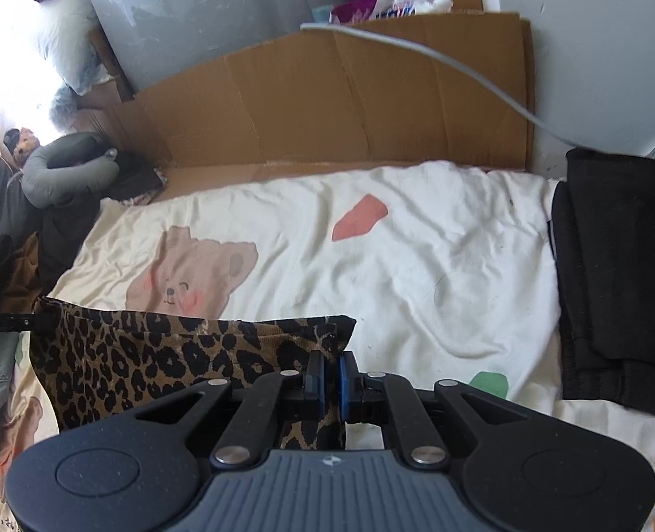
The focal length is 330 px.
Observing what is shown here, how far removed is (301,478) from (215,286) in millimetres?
363

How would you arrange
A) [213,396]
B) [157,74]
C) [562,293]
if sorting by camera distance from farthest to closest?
[157,74], [562,293], [213,396]

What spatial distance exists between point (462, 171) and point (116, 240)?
1.912 ft

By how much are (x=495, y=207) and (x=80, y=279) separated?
2.172ft

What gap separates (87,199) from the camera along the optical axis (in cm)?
55.6

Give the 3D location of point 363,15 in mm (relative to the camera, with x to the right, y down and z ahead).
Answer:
(49, -355, 373)

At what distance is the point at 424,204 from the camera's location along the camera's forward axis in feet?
1.210

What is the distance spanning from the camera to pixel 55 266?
50.7cm

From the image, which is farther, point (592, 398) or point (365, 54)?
point (365, 54)

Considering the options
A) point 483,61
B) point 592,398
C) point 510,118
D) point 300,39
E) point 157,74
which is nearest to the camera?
point 592,398

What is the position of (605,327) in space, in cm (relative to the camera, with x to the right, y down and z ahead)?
(21.9, 4.6, 19.2)

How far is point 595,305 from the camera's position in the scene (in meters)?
0.208

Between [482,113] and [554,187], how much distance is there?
0.128 m

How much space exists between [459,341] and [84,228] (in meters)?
0.675

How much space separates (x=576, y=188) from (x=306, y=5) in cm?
51.8

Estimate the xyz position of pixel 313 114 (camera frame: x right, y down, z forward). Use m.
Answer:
(-0.022, -0.231, 0.474)

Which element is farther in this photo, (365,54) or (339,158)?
(339,158)

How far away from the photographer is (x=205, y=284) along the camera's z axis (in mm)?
394

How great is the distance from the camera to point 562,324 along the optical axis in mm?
229

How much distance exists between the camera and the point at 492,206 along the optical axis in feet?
1.101

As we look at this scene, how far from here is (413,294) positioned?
302 millimetres

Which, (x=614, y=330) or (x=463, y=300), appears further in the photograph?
(x=463, y=300)

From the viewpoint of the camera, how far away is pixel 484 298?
10.89 inches
